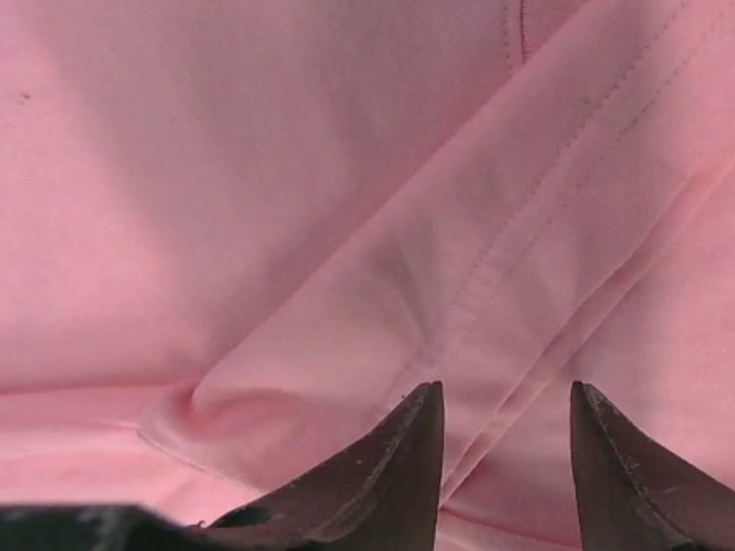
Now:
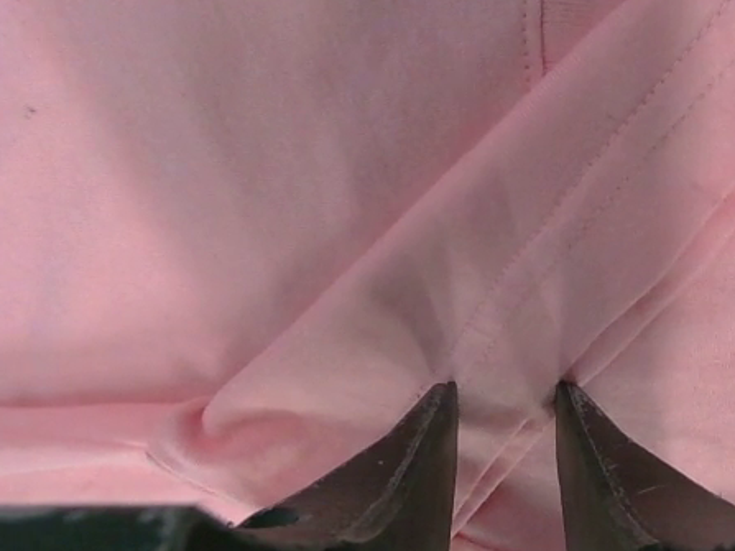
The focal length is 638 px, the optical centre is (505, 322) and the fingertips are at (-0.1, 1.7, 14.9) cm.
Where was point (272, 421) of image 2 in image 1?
[262, 400]
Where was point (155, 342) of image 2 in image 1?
[143, 326]
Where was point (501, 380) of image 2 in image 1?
[485, 356]
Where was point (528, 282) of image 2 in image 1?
[511, 257]
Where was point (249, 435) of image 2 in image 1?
[239, 414]
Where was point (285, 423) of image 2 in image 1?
[275, 402]
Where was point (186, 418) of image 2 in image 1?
[177, 399]
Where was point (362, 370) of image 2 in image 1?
[351, 349]
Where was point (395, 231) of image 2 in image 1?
[384, 208]
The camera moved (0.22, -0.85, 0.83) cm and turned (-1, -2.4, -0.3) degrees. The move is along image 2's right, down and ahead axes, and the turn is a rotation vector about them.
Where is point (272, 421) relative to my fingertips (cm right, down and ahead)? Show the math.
Same point in image 1: (262, 400)
Lens distortion: small
Without the rotation = (262, 400) rotated by (1, 2.4, 0.3) degrees = (292, 386)
Disparity in y = 386 − 421 = -35 px
Pixels from centre = 386 − 322 = 64 px
Depth = (focal length × move down − pixels from centre × move ahead) / disparity = (638 × (-0.85) − 64 × 0.83) / (-35) = (-542.3 − 53.12) / (-35) = -595.42 / (-35) = 17.0 cm
Right of the camera = (x − centre x) × depth / focal length = (272 − 505) × 17.0 / 638 = -6.2 cm
Down from the camera = (y − centre y) × depth / focal length = (421 − 322) × 17.0 / 638 = 2.6 cm
Offset = (right, down, depth) − fingertips = (-6.2, 2.6, 17.0) − (-0.1, 1.7, 14.9) = (-6.1, 0.9, 2.1) cm
Between the fingers? no
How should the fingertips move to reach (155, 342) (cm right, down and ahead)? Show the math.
Same point in image 1: (143, 326)
Lens distortion: small
Without the rotation = (143, 326) rotated by (1, 2.4, 0.3) degrees = (178, 313)
Disparity in y = 313 − 342 = -29 px
Pixels from centre = 313 − 322 = -9 px
Depth = (focal length × move down − pixels from centre × move ahead) / disparity = (638 × (-0.85) − (-9) × 0.83) / (-29) = (-542.3 − (-7.47)) / (-29) = -534.83 / (-29) = 18.4 cm
Right of the camera = (x − centre x) × depth / focal length = (155 − 505) × 18.4 / 638 = -10.1 cm
Down from the camera = (y − centre y) × depth / focal length = (342 − 322) × 18.4 / 638 = 0.6 cm
Offset = (right, down, depth) − fingertips = (-10.1, 0.6, 18.4) − (-0.1, 1.7, 14.9) = (-10.0, -1.1, 3.5) cm
Between the fingers? no
